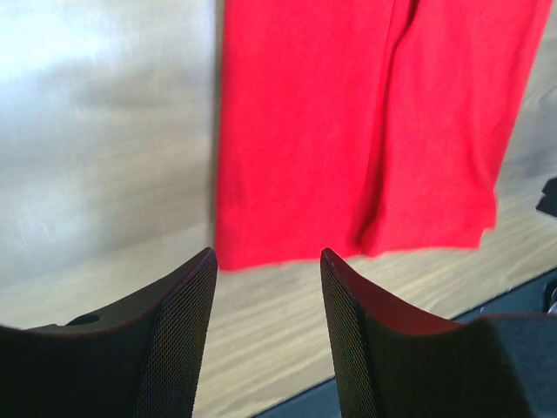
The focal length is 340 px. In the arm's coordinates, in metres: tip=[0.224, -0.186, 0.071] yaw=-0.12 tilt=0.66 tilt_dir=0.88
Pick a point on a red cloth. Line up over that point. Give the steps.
Red cloth: at (368, 117)
Where the gripper would land: (233, 217)
Gap right in the picture ≈ 0.087 m
Gap up in the picture ≈ 0.054 m
Picture right, in the arm's axes = (cos(yaw), sin(yaw)) = (cos(-0.12), sin(-0.12)) = (0.993, -0.120)
Picture up, in the arm's axes = (-sin(yaw), cos(yaw)) = (0.120, 0.993)
Move = gap right × picture right + gap up × picture up = 0.087 × (0.993, -0.120) + 0.054 × (0.120, 0.993) = (0.093, 0.043) m
Goal = tip + move = (0.224, -0.186) + (0.093, 0.043) = (0.317, -0.143) m
Distance to move = √(0.093² + 0.043²) = 0.102 m
Lined up to begin with (within 0.02 m)? 0.102 ≥ 0.02, so no
